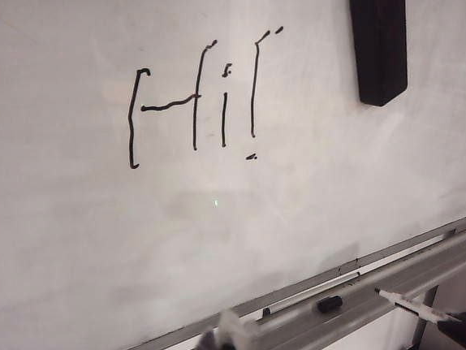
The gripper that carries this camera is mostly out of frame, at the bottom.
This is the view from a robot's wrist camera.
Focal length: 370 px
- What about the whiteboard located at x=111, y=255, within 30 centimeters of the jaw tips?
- yes
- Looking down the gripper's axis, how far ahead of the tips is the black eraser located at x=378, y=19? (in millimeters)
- Approx. 323 millimeters.
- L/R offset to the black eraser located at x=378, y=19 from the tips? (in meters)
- About 0.126 meters right.
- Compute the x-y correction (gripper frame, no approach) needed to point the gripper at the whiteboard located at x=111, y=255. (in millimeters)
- Shift 110 millimeters left and 115 millimeters down.
